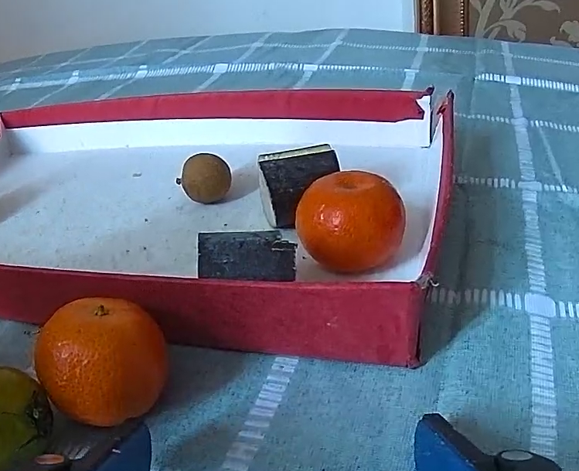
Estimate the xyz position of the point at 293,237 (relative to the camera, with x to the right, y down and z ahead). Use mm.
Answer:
(2, 1, 259)

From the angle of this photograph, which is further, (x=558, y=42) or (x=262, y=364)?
(x=558, y=42)

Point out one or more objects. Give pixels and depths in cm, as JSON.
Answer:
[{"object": "orange", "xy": [349, 221], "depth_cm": 21.9}, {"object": "red shallow box", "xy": [250, 315], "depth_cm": 18.6}]

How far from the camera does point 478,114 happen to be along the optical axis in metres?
0.391

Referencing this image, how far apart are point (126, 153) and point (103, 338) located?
225 mm

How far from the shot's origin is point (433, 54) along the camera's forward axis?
1.763 ft

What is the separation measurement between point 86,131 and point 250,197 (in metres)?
0.155

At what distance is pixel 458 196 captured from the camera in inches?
11.28

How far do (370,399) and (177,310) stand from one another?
2.77 inches

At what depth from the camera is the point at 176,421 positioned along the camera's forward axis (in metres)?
0.174

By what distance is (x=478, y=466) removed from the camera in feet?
0.310

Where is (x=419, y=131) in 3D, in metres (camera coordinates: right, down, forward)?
(0.075, -0.061, 0.327)

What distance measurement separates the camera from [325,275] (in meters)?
0.232

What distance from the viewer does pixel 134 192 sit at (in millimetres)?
316

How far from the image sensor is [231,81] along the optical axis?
501 millimetres

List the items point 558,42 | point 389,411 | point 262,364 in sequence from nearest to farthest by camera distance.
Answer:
point 389,411 → point 262,364 → point 558,42

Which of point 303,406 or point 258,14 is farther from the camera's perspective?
point 258,14

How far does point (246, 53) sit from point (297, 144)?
288 mm
